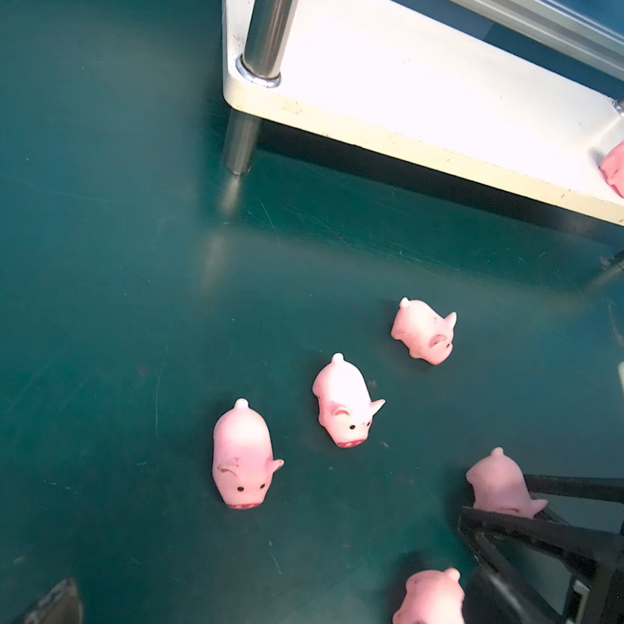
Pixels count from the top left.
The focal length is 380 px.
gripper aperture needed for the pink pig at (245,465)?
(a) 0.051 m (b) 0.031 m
(b) 0.031 m
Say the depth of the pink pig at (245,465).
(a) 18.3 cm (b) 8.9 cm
(a) 18.3 cm
